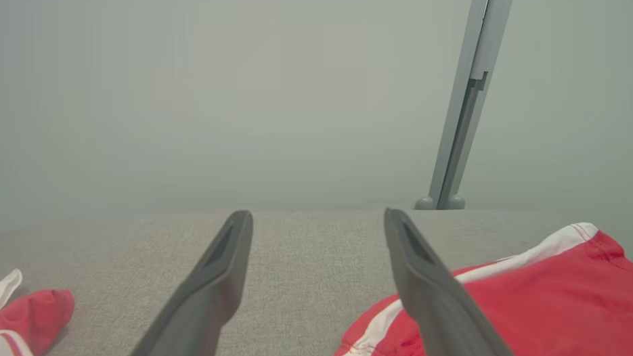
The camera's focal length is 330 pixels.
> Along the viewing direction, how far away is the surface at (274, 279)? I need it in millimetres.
280 millimetres
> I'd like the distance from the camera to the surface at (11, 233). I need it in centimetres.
36.3 centimetres
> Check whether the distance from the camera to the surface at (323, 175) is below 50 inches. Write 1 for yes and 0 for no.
1
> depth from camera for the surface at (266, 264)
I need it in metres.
0.299 metres
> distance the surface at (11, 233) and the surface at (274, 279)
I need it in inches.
12.5 inches
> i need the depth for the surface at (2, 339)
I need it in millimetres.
169 millimetres
